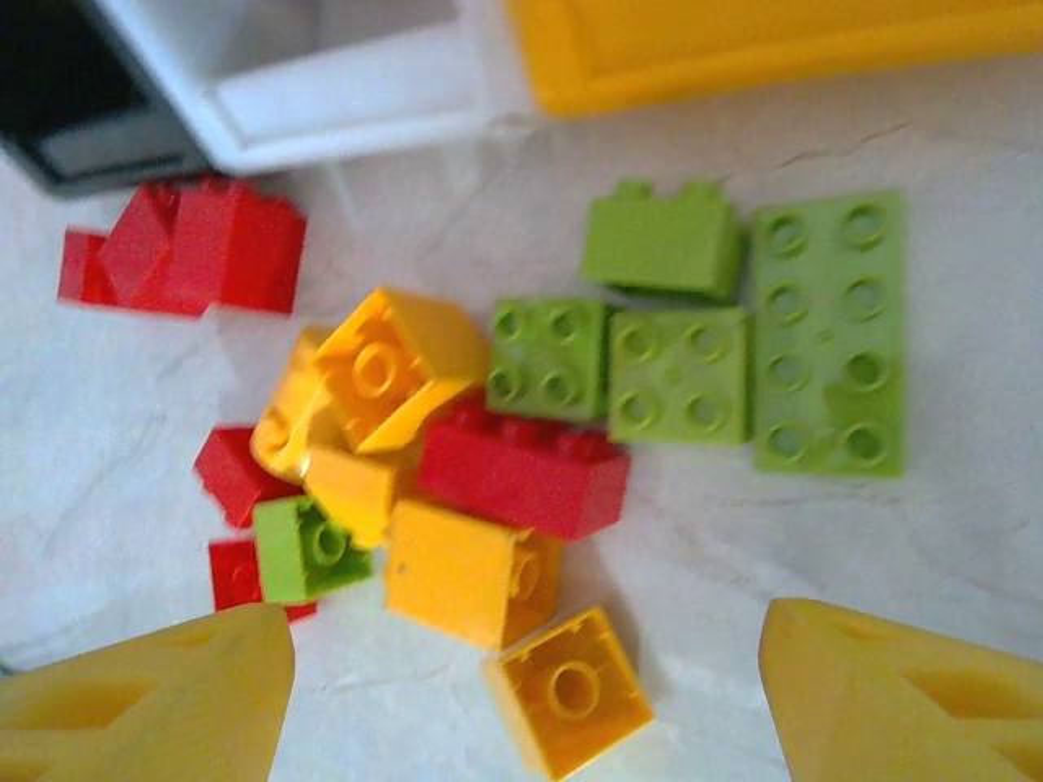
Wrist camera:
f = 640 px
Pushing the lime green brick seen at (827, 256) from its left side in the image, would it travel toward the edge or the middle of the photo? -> The edge.
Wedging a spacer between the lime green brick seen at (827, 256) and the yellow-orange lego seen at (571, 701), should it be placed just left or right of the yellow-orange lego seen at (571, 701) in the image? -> Right.
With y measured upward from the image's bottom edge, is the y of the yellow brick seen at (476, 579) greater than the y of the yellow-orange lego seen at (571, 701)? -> Yes.
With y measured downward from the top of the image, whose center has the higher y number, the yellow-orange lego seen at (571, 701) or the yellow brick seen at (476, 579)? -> The yellow-orange lego.
